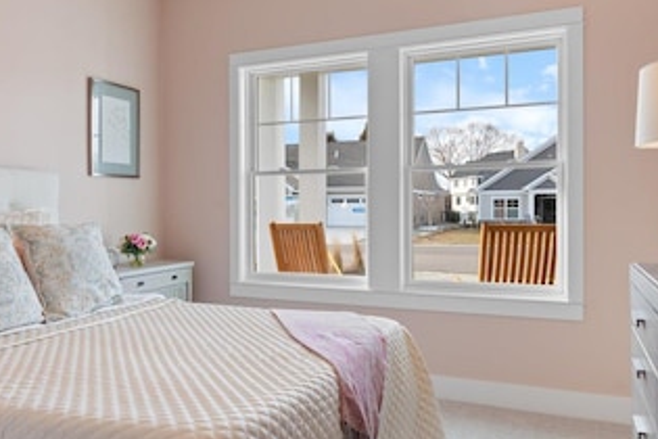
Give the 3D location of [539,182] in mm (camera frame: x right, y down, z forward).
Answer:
(1234, -221, 3646)

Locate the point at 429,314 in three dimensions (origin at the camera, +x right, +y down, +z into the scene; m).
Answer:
(0.61, 0.59, 3.79)

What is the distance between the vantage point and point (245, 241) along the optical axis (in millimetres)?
4309

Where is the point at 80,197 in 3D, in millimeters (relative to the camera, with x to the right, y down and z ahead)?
(-1617, -144, 3703)

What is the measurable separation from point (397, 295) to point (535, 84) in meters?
1.53

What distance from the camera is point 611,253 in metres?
3.43

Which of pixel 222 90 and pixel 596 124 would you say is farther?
pixel 222 90

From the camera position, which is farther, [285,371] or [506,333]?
[506,333]

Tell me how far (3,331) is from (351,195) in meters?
2.48

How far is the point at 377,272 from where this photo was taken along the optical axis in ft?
12.8

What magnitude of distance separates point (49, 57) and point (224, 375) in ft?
8.76

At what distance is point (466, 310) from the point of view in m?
3.69

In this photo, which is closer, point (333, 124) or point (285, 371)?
point (285, 371)

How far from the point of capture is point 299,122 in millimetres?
4241

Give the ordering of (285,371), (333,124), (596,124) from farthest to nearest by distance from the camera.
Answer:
(333,124) > (596,124) > (285,371)

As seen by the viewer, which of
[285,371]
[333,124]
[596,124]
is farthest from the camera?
[333,124]

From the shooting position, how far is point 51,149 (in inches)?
137

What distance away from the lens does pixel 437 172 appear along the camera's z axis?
3.84m

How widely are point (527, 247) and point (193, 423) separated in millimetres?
2850

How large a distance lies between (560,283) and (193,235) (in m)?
2.51

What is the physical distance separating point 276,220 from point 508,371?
1872 mm

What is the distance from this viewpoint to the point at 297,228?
4259mm

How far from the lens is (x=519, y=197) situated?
12.1 ft
